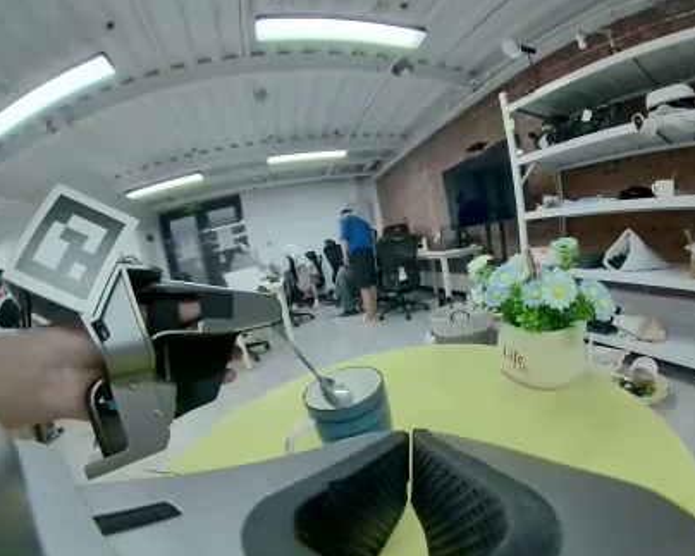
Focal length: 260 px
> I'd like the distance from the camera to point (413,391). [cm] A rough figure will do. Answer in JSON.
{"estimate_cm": 38}
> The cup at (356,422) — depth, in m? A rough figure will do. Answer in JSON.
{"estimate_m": 0.21}
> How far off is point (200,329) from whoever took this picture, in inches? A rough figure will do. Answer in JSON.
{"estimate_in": 7}
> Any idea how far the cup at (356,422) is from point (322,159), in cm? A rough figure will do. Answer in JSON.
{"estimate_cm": 576}
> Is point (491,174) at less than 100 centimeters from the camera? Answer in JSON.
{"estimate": false}
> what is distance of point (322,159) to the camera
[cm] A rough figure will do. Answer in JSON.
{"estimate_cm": 532}
